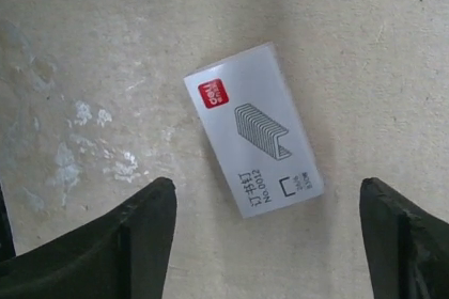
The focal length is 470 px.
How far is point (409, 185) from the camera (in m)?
0.175
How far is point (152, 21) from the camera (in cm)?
16.1
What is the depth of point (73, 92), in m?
0.170
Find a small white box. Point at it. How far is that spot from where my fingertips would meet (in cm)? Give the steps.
Where the fingertips would meet: pixel (267, 186), depth ≈ 15.0 cm
Small white box: pixel (240, 94), depth ≈ 15.1 cm
Forward = object depth - fingertip depth = 15.1 - 15.0 = 0.1 cm
Right of the fingertips ≈ -0.9 cm
Down from the fingertips ≈ -3.0 cm
Total distance = sqrt(forward^2 + right^2 + down^2) = sqrt(0.1^2 + (-0.9)^2 + (-3.0)^2) = 3.1 cm
